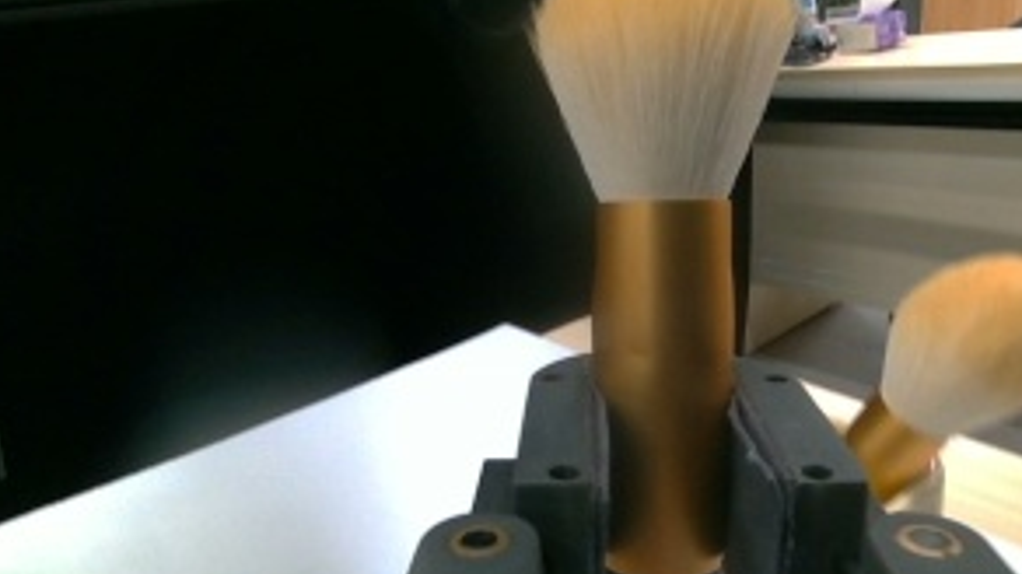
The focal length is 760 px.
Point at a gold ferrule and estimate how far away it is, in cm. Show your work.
Pixel: (666, 288)
Opposite edges: (600, 390), (733, 390)
Apparent size = 733 − 600 = 133 px
Actual size ≈ 1.5 cm
Distance = focal length × actual size ÷ apparent size = 760 × 1.5 ÷ 133 = 8.6 cm
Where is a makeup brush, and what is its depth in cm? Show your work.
Pixel: (981, 344)
Opposite edges: (907, 296), (992, 421)
Apparent size = √((992 − 907)² + (421 − 296)²) = 151 px
Actual size ≈ 4.0 cm
Distance = focal length × actual size ÷ apparent size = 760 × 4.0 ÷ 151 = 20.1 cm
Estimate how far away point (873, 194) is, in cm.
150.8
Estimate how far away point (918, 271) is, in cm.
149.9
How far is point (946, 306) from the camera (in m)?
0.201
